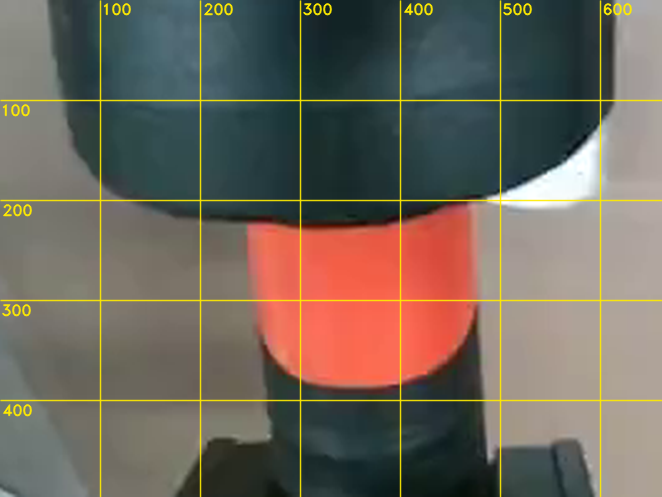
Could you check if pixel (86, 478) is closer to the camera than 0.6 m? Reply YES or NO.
YES
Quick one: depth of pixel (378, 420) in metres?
0.108
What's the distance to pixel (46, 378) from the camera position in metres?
0.392
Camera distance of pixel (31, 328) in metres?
0.383
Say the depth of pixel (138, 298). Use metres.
0.372
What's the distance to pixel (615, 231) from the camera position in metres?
0.334
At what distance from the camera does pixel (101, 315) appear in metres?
0.377
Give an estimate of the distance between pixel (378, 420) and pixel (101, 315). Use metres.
0.283
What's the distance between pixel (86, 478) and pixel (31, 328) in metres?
0.069
